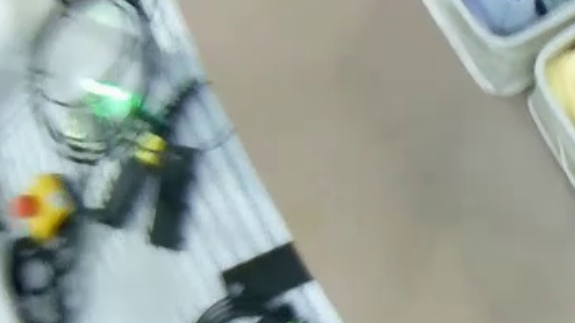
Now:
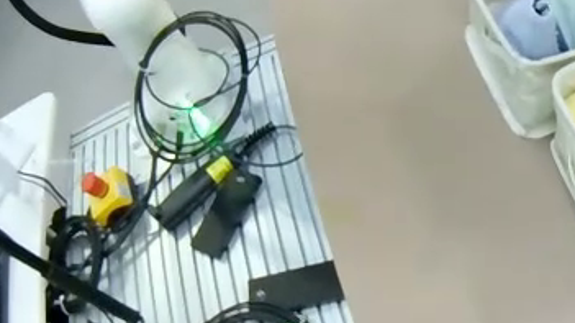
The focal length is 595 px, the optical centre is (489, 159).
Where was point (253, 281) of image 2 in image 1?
[224, 273]
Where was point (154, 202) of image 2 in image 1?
[94, 202]
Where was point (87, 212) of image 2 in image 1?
[29, 234]
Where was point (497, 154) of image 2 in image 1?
[466, 120]
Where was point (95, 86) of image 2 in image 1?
out of view
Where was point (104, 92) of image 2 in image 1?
hidden
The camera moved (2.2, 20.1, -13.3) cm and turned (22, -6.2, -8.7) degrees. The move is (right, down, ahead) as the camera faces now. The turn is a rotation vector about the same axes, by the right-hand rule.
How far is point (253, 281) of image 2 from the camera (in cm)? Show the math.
Same point in image 1: (224, 273)
Lens distortion: too large to triangulate
Depth ≈ 80.9 cm
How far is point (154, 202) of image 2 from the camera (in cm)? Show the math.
Same point in image 1: (94, 202)
Lens distortion: too large to triangulate
Depth ≈ 91.3 cm
